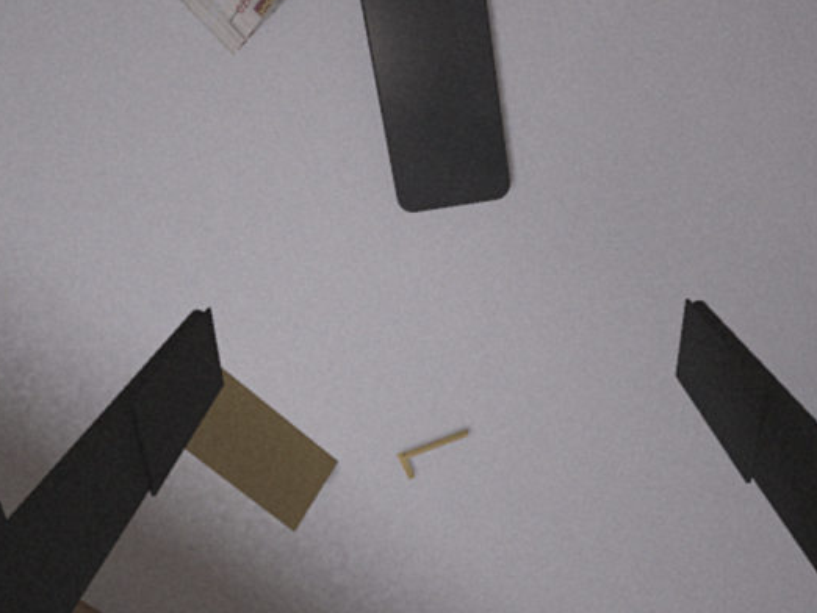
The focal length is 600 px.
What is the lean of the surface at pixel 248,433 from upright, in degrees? 35°
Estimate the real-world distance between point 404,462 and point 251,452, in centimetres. 11 cm
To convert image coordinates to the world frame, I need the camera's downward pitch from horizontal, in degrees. 69°
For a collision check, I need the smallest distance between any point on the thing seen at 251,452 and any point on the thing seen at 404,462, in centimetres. 4 cm
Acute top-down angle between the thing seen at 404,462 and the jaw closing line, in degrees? 22°
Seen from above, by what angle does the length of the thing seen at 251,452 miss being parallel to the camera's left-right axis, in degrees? 43°
